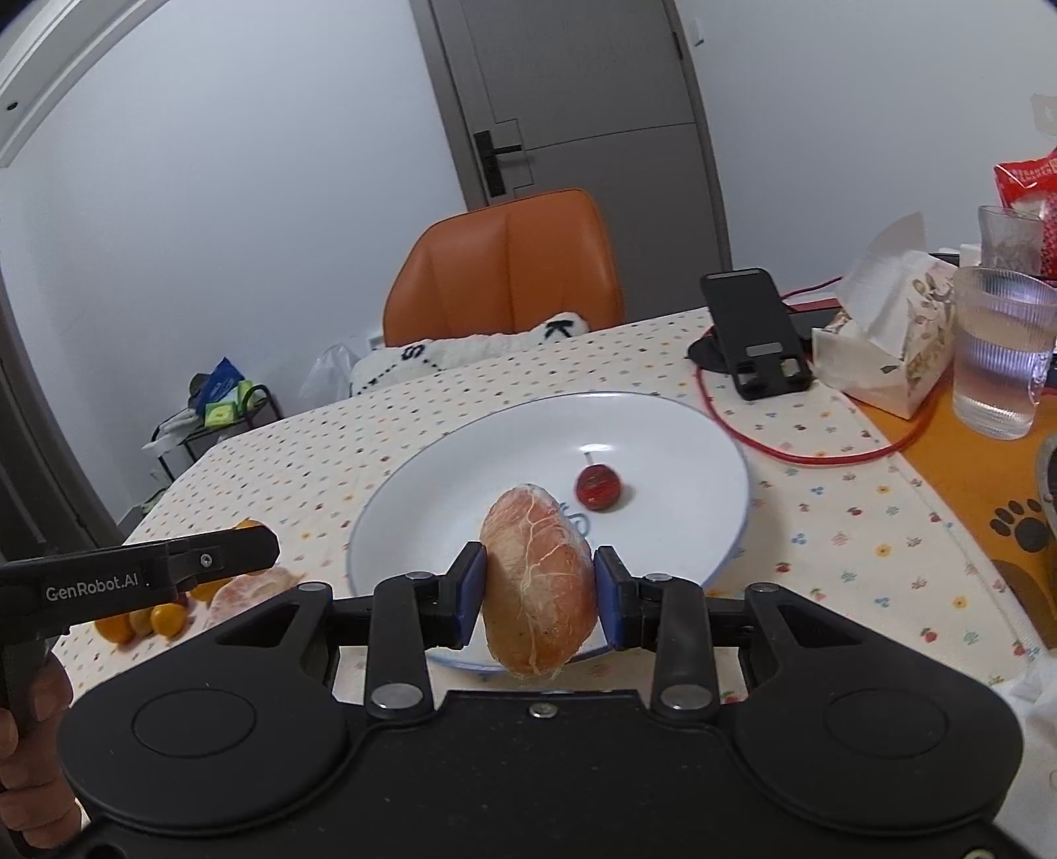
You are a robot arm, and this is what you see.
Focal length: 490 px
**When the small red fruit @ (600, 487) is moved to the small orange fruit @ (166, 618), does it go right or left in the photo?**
left

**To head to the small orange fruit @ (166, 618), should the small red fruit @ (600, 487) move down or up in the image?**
down

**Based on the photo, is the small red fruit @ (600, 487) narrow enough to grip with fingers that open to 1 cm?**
no

